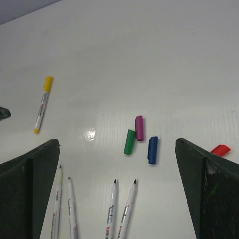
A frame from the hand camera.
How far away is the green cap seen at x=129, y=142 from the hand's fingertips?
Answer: 16.7 centimetres
